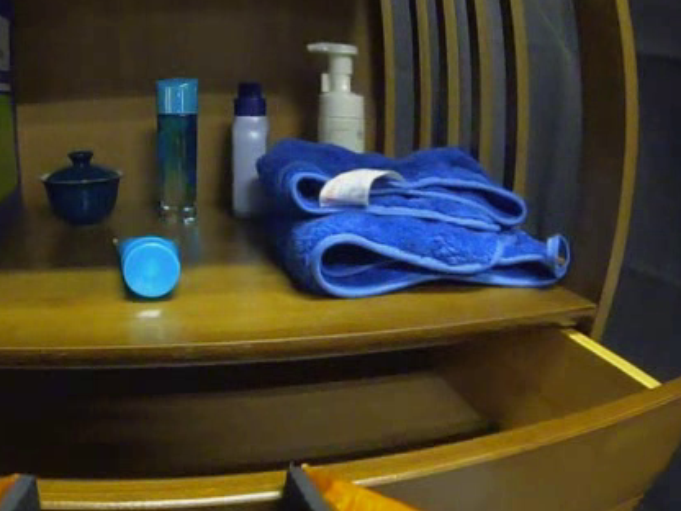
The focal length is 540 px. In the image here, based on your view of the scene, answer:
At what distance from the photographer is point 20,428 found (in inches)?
11.97

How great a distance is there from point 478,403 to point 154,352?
0.914ft

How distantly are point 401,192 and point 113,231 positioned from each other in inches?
9.72

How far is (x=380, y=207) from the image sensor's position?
1.101ft

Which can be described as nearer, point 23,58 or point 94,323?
point 94,323

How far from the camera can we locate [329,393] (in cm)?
41.6

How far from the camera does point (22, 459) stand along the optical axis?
0.893 ft

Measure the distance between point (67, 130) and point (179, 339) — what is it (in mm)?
390

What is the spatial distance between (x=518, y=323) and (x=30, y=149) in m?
0.508

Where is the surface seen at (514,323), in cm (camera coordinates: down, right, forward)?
(4.4, 10.8, 31.1)

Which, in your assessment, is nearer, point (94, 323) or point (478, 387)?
point (94, 323)

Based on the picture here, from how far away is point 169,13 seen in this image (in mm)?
495

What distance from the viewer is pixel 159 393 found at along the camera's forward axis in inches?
14.93

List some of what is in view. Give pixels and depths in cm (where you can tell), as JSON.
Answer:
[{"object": "drawer", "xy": [148, 477]}, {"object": "countertop", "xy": [17, 313], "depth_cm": 25.1}, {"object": "blue bottle", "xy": [151, 267], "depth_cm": 29.4}]

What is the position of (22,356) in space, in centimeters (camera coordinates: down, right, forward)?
(5.5, -14.6, 21.4)

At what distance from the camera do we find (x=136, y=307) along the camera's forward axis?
280mm

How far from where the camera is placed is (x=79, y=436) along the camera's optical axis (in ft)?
1.019

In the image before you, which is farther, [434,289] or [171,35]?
[171,35]
